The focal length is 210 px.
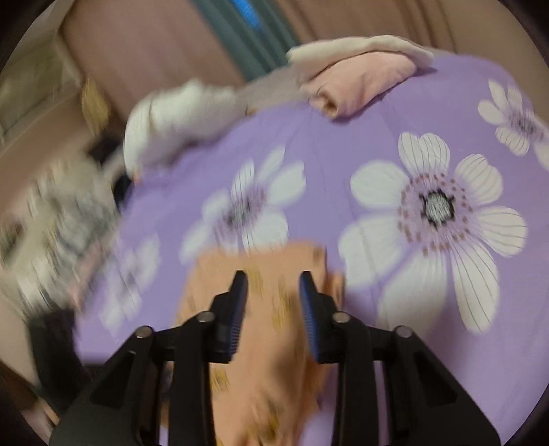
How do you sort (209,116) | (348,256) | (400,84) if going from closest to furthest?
(348,256)
(400,84)
(209,116)

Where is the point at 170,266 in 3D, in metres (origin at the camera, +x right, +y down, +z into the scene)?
(-0.197, 0.078, 0.357)

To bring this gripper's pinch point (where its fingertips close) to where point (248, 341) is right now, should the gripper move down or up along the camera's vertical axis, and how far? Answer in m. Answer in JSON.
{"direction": "down", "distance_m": 0.070}

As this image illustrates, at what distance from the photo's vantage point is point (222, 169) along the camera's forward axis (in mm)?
456

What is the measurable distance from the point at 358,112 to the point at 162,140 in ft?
1.502

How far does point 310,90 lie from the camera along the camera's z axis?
34.7 cm

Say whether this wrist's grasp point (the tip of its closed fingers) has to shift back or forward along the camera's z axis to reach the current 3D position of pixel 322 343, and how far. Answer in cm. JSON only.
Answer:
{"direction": "back", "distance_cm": 6.2}

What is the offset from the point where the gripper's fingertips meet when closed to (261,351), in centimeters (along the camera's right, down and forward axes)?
(-1.2, 7.1, 2.7)

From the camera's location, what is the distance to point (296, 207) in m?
0.289

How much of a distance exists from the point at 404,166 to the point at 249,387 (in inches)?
11.36

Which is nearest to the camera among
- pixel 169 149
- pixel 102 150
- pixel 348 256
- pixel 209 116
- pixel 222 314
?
pixel 222 314

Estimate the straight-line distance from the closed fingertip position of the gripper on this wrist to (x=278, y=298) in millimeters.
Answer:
61

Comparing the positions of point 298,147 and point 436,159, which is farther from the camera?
point 298,147

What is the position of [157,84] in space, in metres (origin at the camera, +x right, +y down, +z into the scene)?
(-0.777, -0.928, 1.001)

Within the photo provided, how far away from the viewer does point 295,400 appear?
0.370 ft

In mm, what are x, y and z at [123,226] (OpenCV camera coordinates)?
(-498, 5, 561)

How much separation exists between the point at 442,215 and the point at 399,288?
9.3 cm

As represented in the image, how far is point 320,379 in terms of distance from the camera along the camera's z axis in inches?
5.11

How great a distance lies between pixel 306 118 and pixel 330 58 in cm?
13.3

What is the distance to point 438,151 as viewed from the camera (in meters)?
0.209

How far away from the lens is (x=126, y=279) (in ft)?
1.396

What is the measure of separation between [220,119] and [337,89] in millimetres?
274

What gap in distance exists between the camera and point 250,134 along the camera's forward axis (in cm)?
43.4

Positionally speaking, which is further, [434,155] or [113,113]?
[113,113]

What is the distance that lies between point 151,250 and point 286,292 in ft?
1.322

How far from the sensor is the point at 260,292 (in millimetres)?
201

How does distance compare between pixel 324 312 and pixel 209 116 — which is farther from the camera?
pixel 209 116
